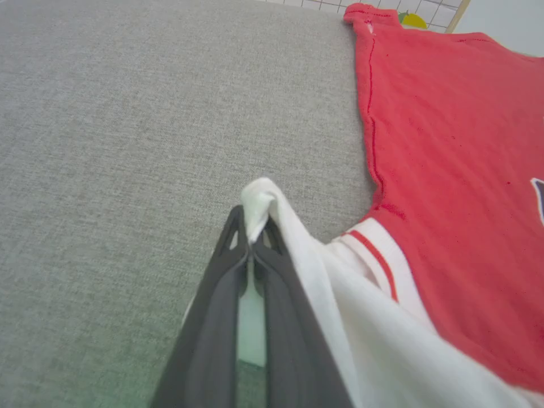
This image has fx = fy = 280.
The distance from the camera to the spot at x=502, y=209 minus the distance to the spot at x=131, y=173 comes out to 26 mm.
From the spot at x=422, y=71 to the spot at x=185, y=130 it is 204 mm.
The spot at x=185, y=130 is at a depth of 163 mm.
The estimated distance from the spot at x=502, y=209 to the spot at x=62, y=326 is 224 mm.
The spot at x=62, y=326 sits 100 mm from the camera.
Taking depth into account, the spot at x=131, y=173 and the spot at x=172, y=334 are 83 mm apart.
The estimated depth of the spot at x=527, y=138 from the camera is 209 mm.
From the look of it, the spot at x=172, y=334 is 107 mm from the camera.
